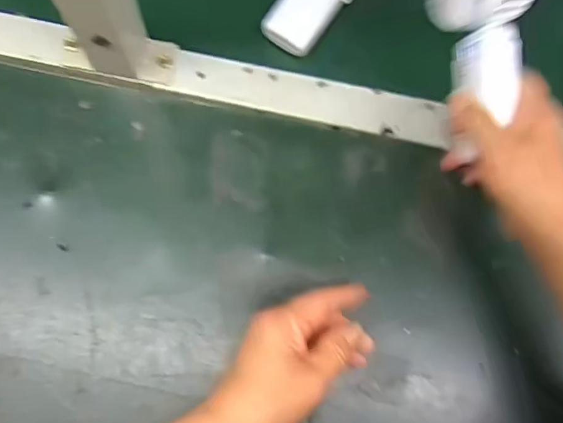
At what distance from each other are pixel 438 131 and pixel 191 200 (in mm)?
219

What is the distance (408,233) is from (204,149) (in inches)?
7.37

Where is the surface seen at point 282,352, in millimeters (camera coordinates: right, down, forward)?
(0, 93, 327)

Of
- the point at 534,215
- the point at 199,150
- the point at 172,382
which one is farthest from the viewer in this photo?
the point at 199,150

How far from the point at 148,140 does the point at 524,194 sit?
0.294m

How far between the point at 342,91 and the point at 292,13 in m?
0.085

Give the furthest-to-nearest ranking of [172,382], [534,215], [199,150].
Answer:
1. [199,150]
2. [172,382]
3. [534,215]

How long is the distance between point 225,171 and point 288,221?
68mm

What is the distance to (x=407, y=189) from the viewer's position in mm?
426

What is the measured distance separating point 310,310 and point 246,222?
0.343 feet

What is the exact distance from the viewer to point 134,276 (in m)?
0.395

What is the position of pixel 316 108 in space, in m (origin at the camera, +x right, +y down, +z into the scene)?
(0.031, -0.091, 0.444)

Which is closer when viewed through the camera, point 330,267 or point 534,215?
point 534,215

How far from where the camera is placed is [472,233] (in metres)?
0.416

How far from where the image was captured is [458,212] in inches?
16.45

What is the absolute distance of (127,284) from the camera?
1.289 ft

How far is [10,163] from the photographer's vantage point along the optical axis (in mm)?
410

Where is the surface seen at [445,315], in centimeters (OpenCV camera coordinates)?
(13.1, 8.4, 40.3)

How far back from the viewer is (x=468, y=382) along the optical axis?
1.276 ft

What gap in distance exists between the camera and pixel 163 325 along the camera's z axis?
15.39 inches

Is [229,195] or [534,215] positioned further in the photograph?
[229,195]

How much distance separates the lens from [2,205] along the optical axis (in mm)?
401
